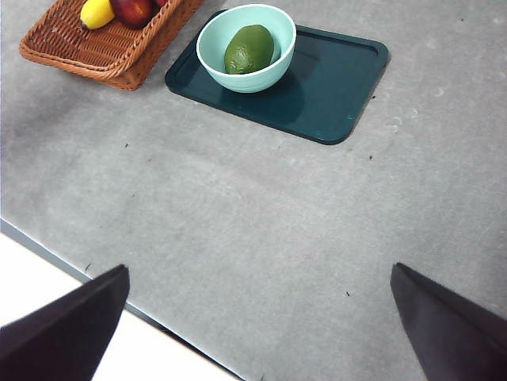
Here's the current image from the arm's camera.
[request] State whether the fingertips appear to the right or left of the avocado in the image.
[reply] Right
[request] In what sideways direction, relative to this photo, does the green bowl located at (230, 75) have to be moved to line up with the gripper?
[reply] Right
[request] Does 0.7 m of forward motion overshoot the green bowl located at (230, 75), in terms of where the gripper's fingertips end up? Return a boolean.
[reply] True
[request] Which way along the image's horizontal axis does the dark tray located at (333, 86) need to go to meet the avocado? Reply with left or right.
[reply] Left
